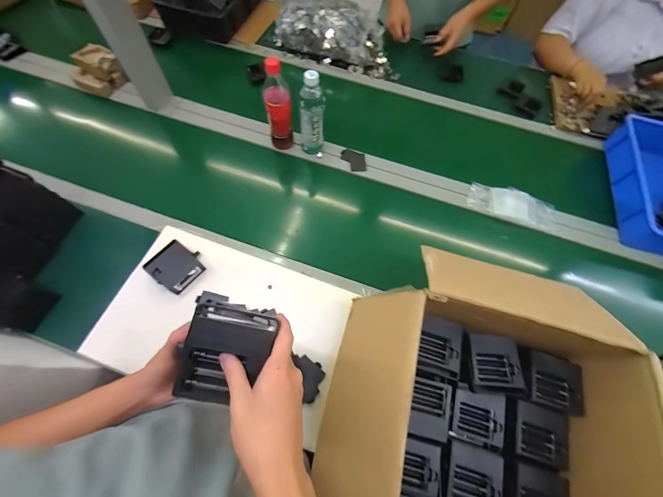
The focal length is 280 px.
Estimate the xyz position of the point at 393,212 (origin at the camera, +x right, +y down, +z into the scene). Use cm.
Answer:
(38.1, -22.6, 173.7)

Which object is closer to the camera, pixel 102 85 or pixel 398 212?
pixel 102 85

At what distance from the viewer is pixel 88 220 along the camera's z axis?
27.17 inches

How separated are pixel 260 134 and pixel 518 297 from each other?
30.62 inches

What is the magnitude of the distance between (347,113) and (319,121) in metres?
0.559

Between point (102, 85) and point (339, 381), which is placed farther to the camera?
point (102, 85)

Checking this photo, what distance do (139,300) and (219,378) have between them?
433 mm

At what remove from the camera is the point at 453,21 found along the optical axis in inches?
36.60

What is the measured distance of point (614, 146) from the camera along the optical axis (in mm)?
834

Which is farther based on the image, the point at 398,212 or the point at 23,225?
the point at 398,212

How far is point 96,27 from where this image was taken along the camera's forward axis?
127.0 cm

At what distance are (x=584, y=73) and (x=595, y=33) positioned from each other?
20.1 cm

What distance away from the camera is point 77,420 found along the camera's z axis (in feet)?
1.074

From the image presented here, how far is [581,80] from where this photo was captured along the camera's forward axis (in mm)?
937

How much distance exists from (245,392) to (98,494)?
12.4 centimetres

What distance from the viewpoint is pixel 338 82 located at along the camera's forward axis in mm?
1067

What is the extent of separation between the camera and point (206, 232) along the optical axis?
68.7 cm

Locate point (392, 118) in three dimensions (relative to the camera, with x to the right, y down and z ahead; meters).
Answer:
(0.248, -0.534, 1.148)

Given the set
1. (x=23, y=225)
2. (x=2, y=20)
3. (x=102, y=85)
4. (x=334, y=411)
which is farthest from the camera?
(x=2, y=20)

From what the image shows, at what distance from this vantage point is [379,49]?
1.044m

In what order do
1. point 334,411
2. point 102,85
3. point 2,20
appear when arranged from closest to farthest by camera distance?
point 334,411 → point 102,85 → point 2,20

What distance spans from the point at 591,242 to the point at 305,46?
106.0 centimetres

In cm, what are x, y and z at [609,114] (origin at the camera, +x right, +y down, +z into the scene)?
(88.0, -42.6, 89.1)
